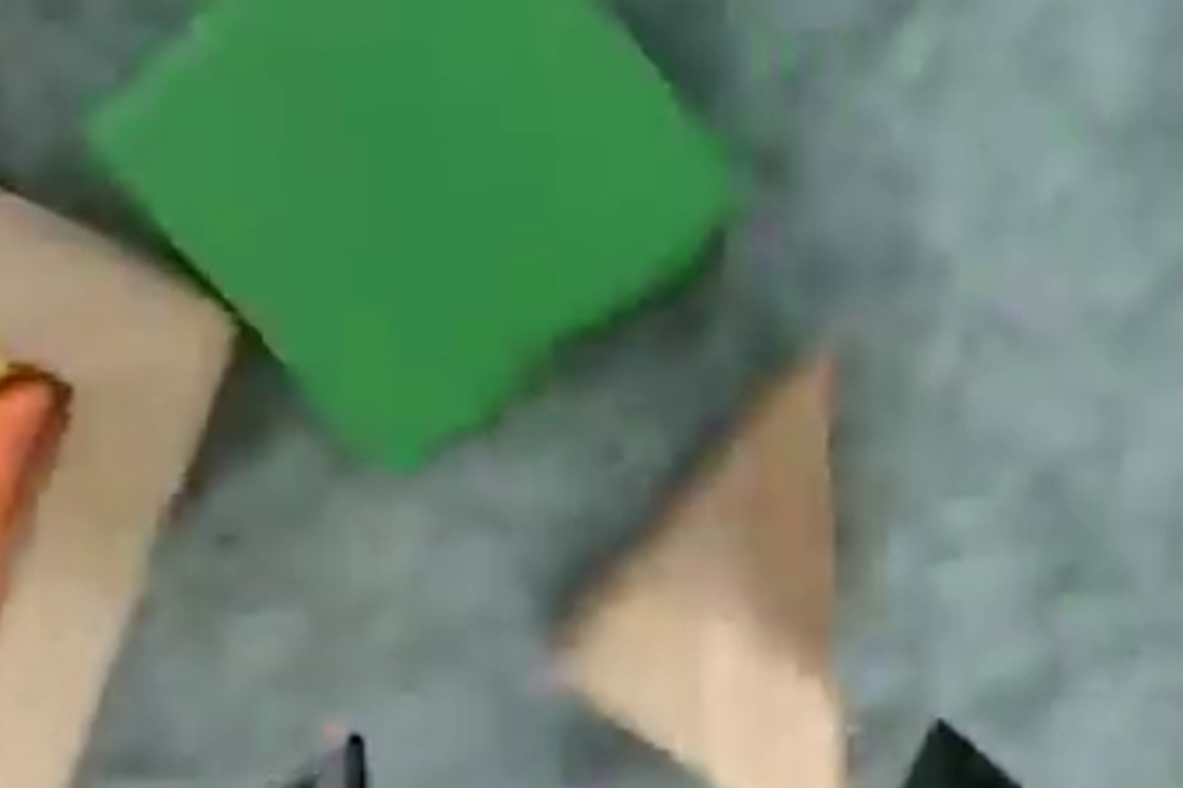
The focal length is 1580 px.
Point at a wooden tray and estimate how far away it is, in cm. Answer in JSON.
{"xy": [92, 502], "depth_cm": 12.6}
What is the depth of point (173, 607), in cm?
13.8
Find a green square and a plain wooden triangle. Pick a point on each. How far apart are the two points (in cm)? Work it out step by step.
Green square: at (411, 117), depth ≈ 11.4 cm
Plain wooden triangle: at (736, 625), depth ≈ 12.8 cm
Difference in the image plane ≈ 4.5 cm
Depth difference = 12.8 − 11.4 = 1.4 cm
Straight-line distance = √(difference in the image plane² + depth difference²) = √(4.5² + 1.4²) = 4.7 cm
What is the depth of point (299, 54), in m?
0.112
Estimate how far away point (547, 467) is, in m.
0.132
